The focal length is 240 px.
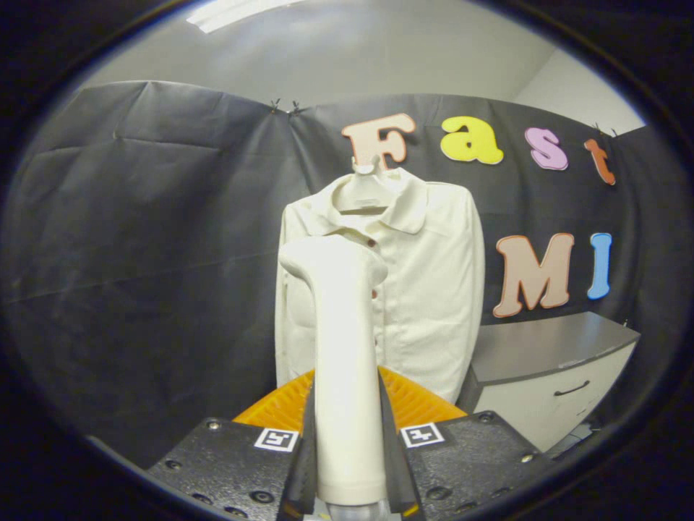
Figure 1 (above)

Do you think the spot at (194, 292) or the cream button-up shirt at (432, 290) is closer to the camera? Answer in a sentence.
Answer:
The cream button-up shirt at (432, 290) is the nearer one.
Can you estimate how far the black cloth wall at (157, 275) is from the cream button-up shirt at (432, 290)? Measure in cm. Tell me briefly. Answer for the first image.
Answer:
57.9 centimeters or so.
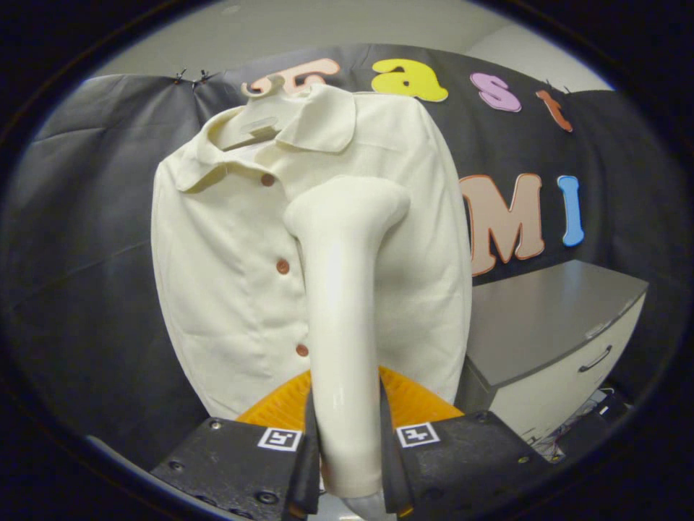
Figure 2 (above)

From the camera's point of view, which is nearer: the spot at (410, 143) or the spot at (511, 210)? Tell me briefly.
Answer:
The spot at (410, 143), I think.
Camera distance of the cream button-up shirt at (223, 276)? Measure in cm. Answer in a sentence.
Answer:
I'd estimate 23.3 centimeters.
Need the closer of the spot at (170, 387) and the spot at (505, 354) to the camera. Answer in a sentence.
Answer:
I'd say the spot at (505, 354).
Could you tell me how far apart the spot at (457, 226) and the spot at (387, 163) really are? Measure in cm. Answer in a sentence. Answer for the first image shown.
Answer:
I'd say 47.1 centimeters.
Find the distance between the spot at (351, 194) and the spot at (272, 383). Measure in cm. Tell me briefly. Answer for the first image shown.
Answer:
Just about 62.5 centimeters.
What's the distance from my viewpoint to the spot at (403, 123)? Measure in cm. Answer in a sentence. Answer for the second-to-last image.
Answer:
The spot at (403, 123) sits about 70.4 centimeters away.
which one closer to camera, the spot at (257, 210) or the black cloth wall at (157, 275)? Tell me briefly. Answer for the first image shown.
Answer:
The black cloth wall at (157, 275), I think.
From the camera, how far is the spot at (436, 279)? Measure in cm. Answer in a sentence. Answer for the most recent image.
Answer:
That's 22.1 centimeters.
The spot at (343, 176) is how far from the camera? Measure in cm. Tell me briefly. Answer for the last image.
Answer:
Estimated at 22.0 centimeters.
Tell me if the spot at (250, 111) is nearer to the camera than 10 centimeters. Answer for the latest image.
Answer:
No
